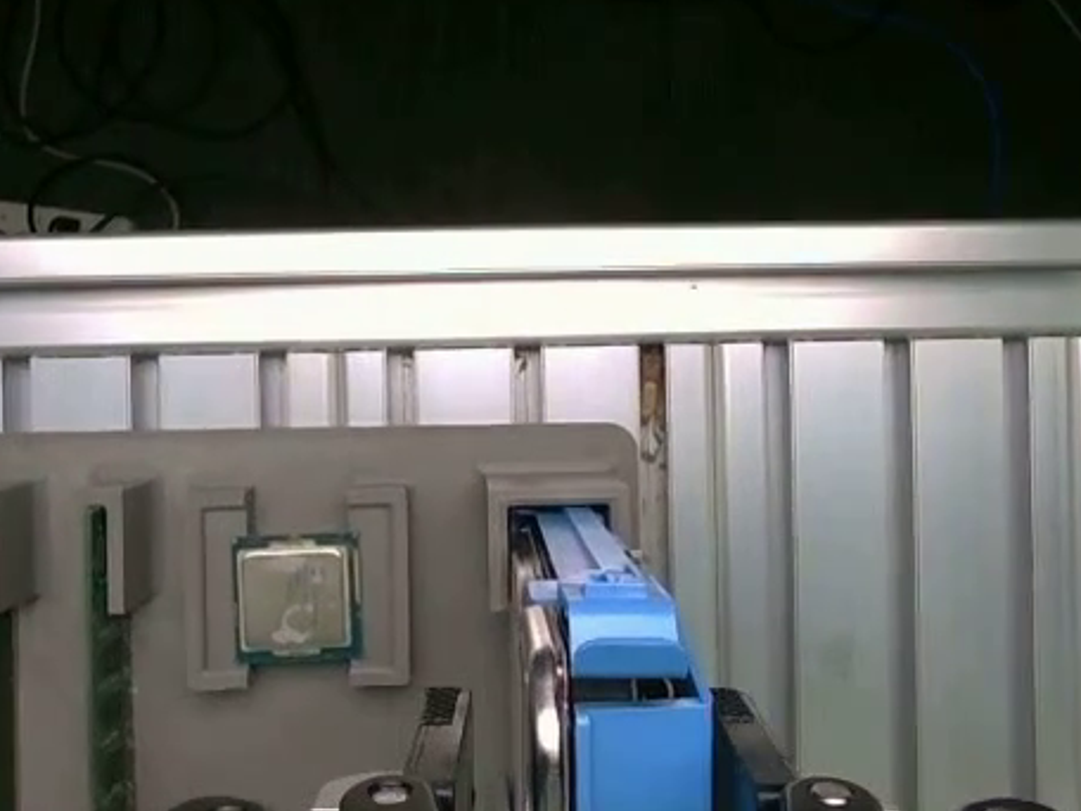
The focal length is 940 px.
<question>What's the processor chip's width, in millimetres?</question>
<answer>36 millimetres</answer>
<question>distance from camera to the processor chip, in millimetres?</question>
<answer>273 millimetres</answer>
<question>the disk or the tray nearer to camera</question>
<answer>the disk</answer>
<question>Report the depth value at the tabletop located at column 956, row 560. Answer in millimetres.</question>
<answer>303 millimetres</answer>
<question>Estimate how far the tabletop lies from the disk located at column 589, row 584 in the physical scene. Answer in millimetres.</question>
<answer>194 millimetres</answer>
